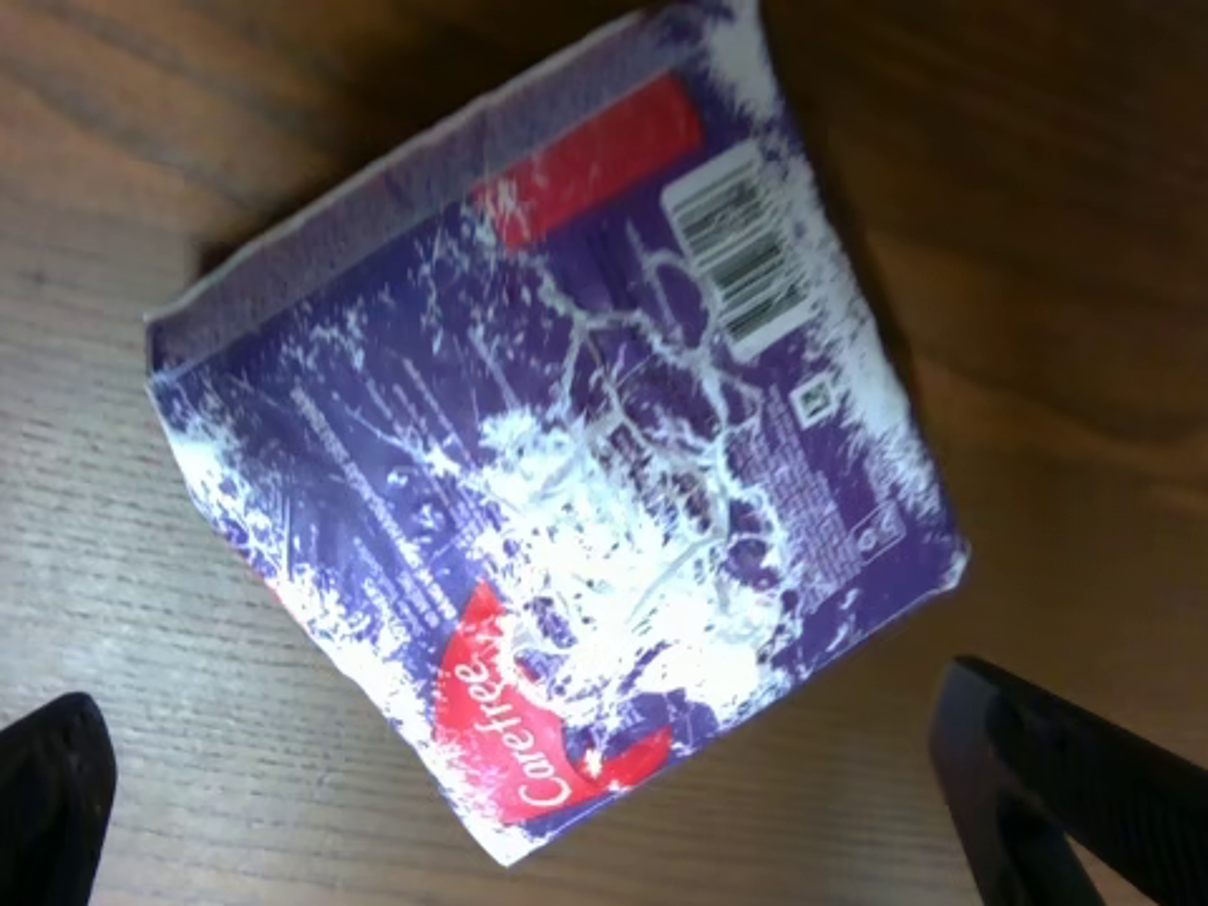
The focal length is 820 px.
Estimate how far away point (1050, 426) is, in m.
0.225
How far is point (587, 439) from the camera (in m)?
0.137
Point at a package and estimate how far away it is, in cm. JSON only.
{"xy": [532, 401], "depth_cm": 13.4}
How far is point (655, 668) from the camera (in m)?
0.154
